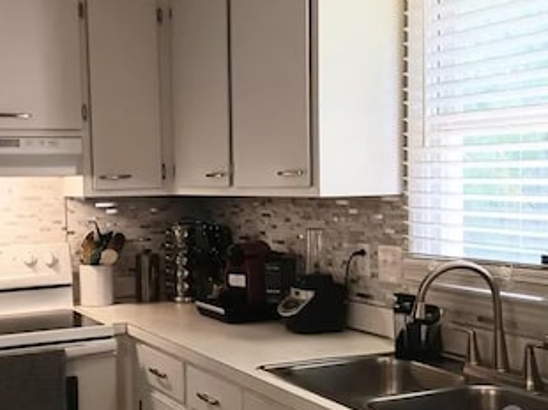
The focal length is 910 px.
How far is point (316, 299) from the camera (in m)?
2.893
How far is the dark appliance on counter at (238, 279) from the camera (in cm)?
320.1
